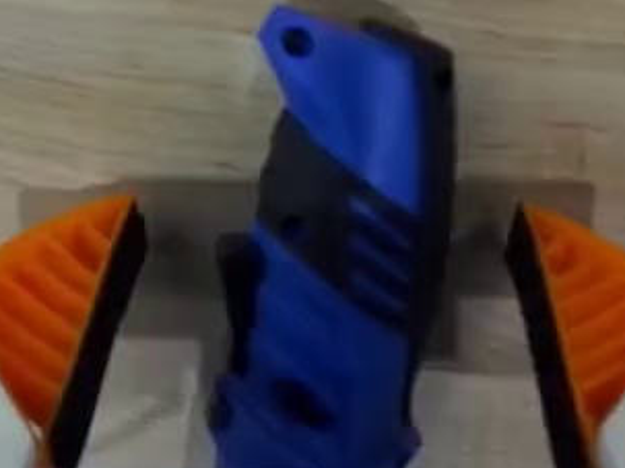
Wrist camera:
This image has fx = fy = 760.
The estimated distance from the screwdriver seen at 345,248 to pixel 574,71 is eight centimetres.
Pixel 574,71 lies at roughly nineteen centimetres from the camera.
The camera is separated from the screwdriver seen at 345,248 by seventeen centimetres.
Pixel 223,431 lies at roughly twenty-one centimetres from the camera.
